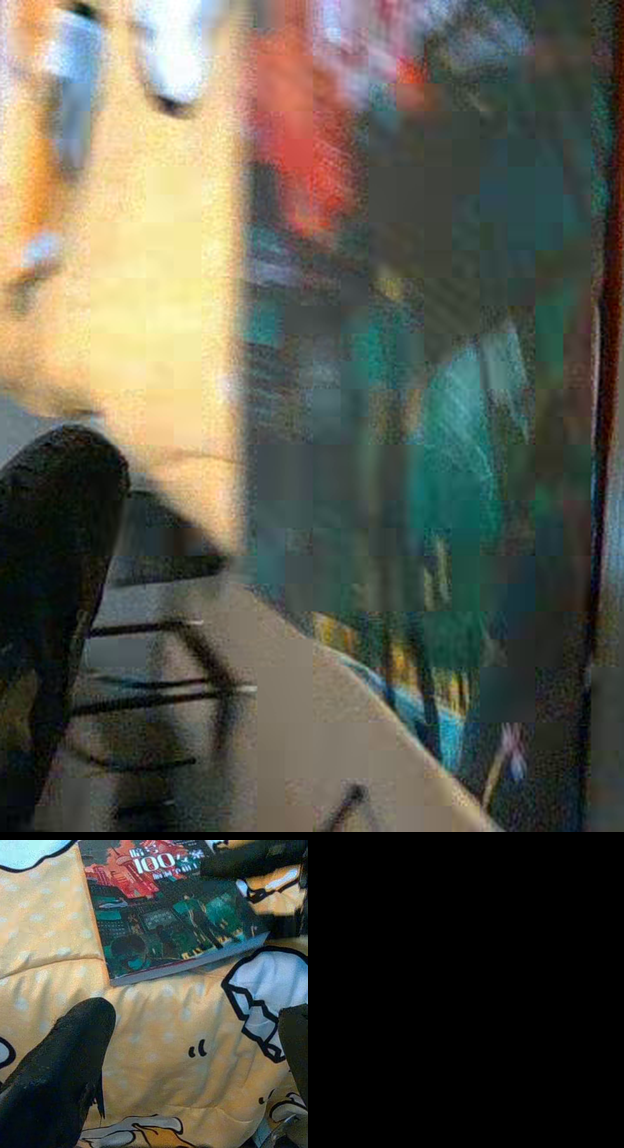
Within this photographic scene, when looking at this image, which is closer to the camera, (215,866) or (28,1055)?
(28,1055)

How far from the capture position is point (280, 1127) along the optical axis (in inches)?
17.29

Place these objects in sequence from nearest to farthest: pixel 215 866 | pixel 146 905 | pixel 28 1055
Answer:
1. pixel 28 1055
2. pixel 215 866
3. pixel 146 905

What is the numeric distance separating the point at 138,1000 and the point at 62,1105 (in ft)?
0.528

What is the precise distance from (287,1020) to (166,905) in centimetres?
19.2

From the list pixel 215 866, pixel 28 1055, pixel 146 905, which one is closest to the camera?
pixel 28 1055

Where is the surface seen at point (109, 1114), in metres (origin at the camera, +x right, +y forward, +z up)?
(-0.054, 0.321, -0.146)

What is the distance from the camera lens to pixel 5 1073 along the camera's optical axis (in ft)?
0.810

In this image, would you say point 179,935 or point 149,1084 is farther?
point 149,1084

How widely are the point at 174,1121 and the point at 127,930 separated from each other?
0.286 metres

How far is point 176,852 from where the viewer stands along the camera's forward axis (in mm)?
292

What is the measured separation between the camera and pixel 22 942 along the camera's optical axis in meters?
0.228

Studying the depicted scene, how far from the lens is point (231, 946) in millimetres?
224

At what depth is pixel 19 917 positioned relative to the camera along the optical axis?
243 mm

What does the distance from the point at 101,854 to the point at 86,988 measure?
16.6 centimetres

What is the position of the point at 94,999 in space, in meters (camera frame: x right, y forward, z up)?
(-0.021, 0.096, -0.002)

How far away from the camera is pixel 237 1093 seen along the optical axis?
30.1 centimetres

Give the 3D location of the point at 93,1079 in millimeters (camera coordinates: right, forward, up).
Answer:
(-18, 82, -27)

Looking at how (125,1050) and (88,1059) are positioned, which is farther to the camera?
(125,1050)

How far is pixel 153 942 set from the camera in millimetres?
232

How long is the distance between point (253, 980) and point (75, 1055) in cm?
19.8

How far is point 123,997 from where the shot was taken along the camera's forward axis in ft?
0.731

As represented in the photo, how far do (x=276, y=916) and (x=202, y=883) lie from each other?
90 millimetres
